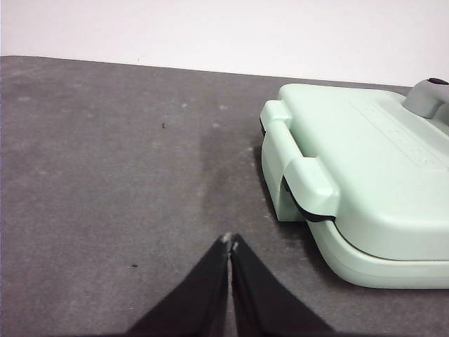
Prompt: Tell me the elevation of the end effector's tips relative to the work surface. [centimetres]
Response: 11.3 centimeters

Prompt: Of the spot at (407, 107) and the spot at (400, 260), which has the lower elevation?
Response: the spot at (400, 260)

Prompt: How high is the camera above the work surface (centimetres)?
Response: 20.5 centimeters

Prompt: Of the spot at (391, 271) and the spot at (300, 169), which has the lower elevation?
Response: the spot at (391, 271)

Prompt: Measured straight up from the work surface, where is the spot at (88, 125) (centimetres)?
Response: 0.0 centimeters

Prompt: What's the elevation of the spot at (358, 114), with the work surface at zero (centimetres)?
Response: 8.6 centimeters

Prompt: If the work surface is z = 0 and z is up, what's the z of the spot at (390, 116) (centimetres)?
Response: 8.6 centimeters

